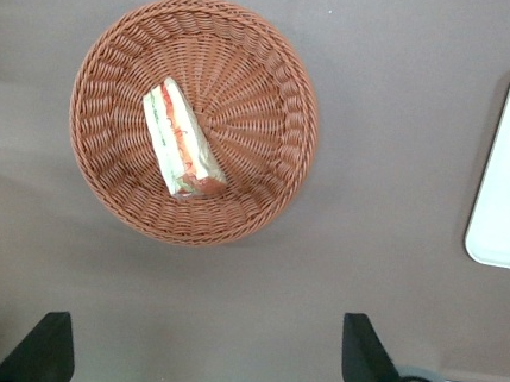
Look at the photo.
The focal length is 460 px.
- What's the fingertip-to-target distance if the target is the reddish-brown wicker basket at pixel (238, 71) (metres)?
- ~0.439 metres
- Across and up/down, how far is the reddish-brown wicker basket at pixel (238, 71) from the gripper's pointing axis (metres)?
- 0.006 metres to the right, 0.107 metres up
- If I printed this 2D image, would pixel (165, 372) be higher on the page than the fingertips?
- no
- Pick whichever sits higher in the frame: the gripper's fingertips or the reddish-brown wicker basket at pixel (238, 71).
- the reddish-brown wicker basket at pixel (238, 71)
